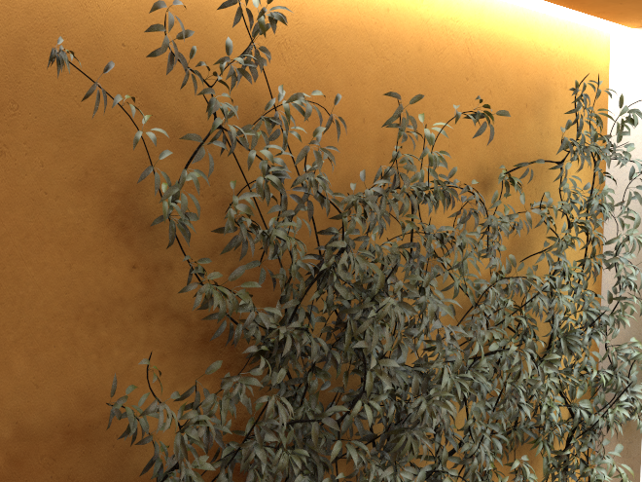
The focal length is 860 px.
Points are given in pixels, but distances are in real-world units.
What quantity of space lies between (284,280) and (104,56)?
0.95 m

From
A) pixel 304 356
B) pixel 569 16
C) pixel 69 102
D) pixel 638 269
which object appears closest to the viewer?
pixel 69 102

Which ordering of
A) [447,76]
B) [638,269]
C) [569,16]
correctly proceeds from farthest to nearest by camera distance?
[569,16] → [638,269] → [447,76]

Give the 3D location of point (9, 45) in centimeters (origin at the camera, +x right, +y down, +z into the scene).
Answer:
(-94, -59, 255)

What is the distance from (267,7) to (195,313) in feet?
3.75

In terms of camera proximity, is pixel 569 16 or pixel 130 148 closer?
pixel 130 148

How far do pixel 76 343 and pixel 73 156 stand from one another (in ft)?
1.95

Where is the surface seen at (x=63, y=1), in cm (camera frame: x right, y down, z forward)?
(-80, -75, 266)

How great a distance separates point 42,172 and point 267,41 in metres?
1.00

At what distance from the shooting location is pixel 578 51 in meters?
4.35

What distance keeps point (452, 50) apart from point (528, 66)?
52cm

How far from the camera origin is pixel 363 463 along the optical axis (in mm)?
2874

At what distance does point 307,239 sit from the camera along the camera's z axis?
3293 millimetres

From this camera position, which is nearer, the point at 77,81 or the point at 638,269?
the point at 77,81

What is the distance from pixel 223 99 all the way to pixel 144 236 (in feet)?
1.88

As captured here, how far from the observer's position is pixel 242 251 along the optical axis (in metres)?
2.77

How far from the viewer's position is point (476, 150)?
389 centimetres

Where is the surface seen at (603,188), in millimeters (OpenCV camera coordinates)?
(1338, -249, 4175)

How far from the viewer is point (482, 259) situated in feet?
12.9

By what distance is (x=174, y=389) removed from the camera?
2935 mm

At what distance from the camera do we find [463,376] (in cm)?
311

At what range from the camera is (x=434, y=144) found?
11.1ft

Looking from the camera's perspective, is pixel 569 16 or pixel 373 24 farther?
pixel 569 16
